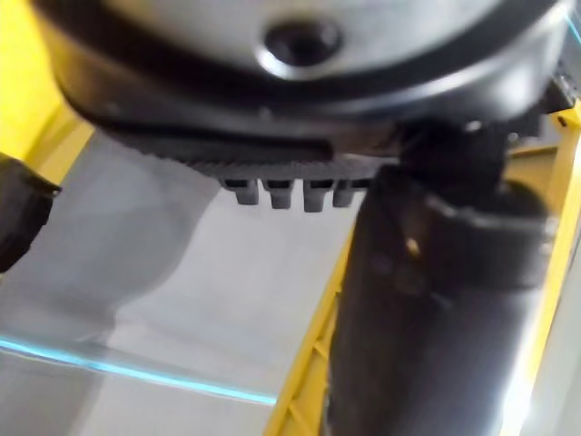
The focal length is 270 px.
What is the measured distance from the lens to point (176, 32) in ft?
0.14

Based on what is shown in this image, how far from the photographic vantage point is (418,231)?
49 mm

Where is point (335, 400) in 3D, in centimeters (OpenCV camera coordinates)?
(0.8, 4.3, 7.0)

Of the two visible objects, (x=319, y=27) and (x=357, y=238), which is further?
(x=357, y=238)

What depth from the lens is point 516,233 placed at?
4.3 centimetres

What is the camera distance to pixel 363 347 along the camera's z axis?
0.194 feet

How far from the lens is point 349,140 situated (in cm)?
5.2

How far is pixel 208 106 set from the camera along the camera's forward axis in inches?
1.86

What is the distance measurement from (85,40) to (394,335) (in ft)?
0.24

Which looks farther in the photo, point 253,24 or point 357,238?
point 357,238

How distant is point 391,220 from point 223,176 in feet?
0.16

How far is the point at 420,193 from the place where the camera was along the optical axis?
4.8 centimetres

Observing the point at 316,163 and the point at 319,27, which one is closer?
the point at 319,27

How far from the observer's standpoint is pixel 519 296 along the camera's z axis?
0.146 feet

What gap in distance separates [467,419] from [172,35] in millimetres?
83

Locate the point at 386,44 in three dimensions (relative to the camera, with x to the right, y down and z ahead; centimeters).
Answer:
(1.3, -2.9, 4.2)

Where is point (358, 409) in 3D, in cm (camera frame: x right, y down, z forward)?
(1.3, 4.0, 6.2)

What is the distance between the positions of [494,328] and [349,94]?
47 millimetres

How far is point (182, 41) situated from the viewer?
1.70 inches

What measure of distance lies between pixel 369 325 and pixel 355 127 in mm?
40

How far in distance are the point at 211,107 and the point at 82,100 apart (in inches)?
1.05
